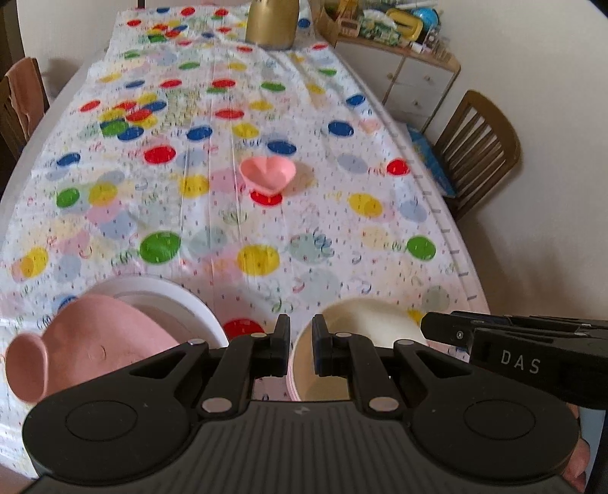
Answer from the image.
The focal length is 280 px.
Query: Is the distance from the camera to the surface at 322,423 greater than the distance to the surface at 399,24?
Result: No
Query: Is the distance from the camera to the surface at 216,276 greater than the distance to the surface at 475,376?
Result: Yes
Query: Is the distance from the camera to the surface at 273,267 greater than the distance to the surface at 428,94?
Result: No
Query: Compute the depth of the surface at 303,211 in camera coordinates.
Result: Approximately 371 millimeters
